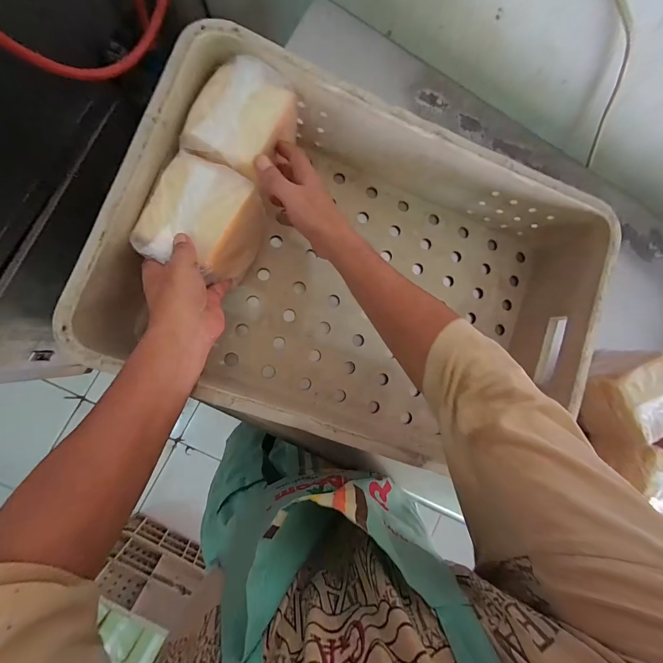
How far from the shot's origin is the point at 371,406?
49.8 cm

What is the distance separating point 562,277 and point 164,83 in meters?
0.59

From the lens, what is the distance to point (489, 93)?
1.972 ft

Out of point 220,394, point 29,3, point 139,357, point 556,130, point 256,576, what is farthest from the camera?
point 556,130

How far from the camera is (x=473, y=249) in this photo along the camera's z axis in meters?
0.54

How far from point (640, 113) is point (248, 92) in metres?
1.05

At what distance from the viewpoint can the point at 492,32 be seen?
1.730ft

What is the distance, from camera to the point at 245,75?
37.0 centimetres

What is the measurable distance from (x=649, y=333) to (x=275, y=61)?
806mm

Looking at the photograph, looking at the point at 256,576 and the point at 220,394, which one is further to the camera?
the point at 220,394

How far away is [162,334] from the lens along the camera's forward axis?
278 mm

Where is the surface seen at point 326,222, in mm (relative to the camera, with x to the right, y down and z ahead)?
(-5, -120, 342)

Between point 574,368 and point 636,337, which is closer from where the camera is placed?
point 574,368

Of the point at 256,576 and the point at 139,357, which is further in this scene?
the point at 139,357

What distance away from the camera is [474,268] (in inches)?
21.38

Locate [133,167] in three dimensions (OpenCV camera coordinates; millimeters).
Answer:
(-215, -178, 336)

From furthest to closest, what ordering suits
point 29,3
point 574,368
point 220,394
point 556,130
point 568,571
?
point 556,130, point 29,3, point 574,368, point 220,394, point 568,571

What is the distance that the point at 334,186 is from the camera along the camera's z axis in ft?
1.68

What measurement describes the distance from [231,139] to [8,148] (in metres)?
0.51

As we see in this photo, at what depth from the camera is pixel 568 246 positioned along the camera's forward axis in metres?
0.48

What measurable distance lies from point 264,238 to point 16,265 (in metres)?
0.59

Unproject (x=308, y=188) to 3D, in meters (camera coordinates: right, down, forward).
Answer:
(-0.025, -0.157, 0.341)

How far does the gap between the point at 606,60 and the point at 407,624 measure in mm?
766
